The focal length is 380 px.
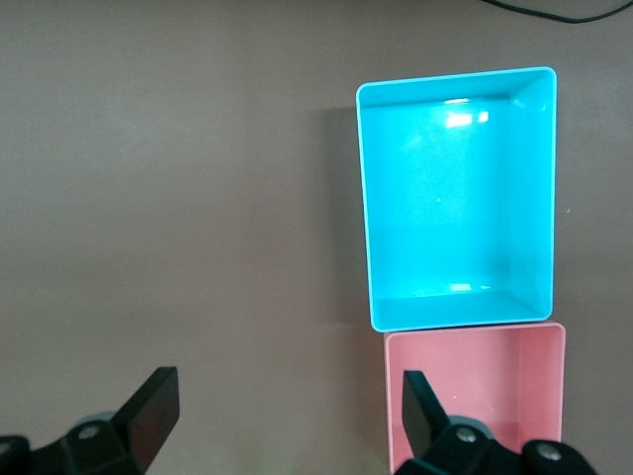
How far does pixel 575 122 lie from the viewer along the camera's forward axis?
0.557m

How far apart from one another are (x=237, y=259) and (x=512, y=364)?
478 mm

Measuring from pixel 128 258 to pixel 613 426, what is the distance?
84.6 cm

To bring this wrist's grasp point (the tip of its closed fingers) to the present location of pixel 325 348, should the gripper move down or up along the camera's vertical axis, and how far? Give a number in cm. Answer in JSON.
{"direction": "down", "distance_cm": 12.0}

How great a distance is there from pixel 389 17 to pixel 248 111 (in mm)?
242

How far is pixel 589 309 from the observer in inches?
23.73

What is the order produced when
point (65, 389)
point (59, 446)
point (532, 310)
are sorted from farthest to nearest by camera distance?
point (65, 389) > point (532, 310) > point (59, 446)

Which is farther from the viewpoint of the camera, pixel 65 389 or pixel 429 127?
pixel 65 389

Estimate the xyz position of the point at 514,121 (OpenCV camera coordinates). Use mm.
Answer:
(282, -170, 548)

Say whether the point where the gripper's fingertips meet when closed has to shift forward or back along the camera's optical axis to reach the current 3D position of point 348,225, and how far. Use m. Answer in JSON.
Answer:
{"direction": "forward", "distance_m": 0.428}

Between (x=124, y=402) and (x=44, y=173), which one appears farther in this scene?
(x=124, y=402)

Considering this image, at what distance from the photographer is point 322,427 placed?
2.135ft

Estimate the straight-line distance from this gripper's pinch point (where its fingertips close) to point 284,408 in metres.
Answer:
0.535

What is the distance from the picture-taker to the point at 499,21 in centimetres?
53.8

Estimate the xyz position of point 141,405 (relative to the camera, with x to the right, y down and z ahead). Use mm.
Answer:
(-56, 53, 121)

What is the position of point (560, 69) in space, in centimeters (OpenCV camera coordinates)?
(34.8, -24.4, 54.7)

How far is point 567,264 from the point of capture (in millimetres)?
592

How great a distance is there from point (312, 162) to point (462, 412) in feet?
1.577

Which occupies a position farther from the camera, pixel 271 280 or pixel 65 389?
pixel 65 389

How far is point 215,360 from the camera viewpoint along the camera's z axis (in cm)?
63.6

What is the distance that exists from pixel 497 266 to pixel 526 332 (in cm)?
11.1

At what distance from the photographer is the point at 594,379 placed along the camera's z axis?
0.622m

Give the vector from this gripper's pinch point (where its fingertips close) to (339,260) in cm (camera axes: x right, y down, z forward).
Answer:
(4.3, -2.6, 43.8)

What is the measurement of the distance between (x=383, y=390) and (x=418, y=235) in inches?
10.49

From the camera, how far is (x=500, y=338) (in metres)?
0.614

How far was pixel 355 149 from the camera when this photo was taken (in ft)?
1.881

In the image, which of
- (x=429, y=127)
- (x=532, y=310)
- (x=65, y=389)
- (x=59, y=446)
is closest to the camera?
(x=59, y=446)
